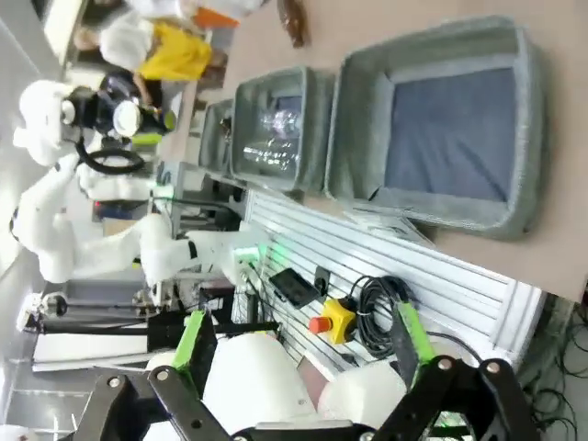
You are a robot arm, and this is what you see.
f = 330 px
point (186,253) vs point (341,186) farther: point (186,253)
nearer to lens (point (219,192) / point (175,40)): point (175,40)
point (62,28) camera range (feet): 11
